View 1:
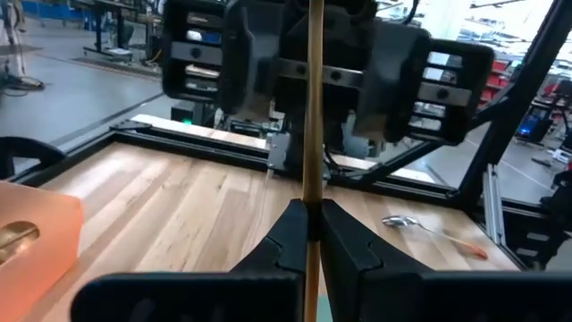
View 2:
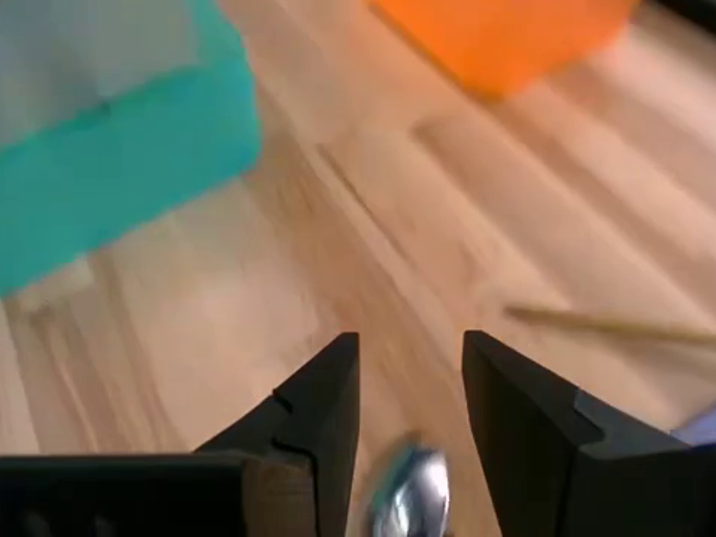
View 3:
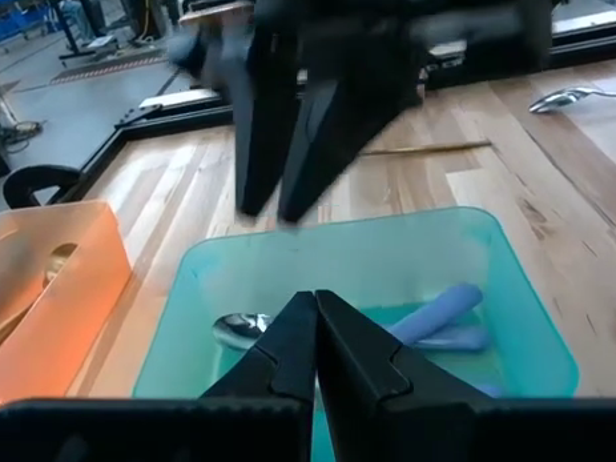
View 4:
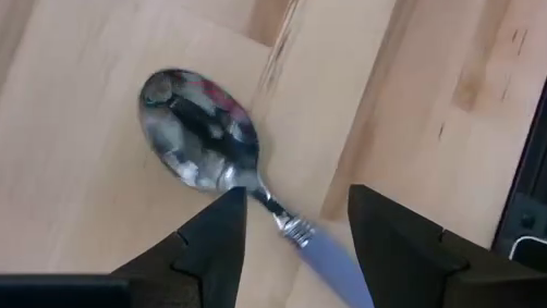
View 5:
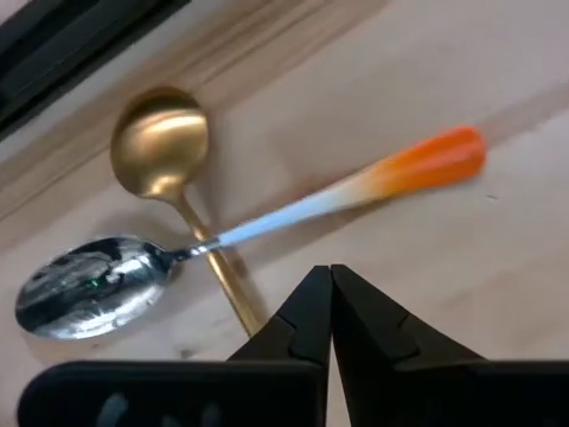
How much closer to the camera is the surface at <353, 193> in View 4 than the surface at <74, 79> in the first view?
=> 3628 millimeters
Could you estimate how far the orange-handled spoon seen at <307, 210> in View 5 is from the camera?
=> about 133 millimeters
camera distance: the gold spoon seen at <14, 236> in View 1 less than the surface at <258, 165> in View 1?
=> yes
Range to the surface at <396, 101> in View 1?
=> about 158 millimeters
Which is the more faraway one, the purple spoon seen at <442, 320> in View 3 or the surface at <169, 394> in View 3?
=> the purple spoon seen at <442, 320> in View 3
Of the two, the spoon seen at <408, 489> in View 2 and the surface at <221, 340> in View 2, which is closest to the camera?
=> the spoon seen at <408, 489> in View 2
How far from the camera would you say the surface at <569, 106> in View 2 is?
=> about 266 millimeters
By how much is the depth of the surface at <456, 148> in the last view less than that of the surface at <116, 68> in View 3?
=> 4439 millimeters
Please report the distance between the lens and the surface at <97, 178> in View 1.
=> about 434 millimeters
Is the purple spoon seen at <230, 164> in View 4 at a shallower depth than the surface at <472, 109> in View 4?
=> yes
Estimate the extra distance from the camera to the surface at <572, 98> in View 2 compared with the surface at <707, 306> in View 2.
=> about 64 millimeters
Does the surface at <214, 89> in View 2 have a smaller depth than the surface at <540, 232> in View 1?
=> yes
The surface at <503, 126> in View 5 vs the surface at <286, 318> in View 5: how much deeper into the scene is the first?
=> about 49 millimeters
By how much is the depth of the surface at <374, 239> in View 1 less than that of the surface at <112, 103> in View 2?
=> 235 millimeters
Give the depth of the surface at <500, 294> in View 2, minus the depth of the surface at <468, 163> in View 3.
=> -191 millimeters
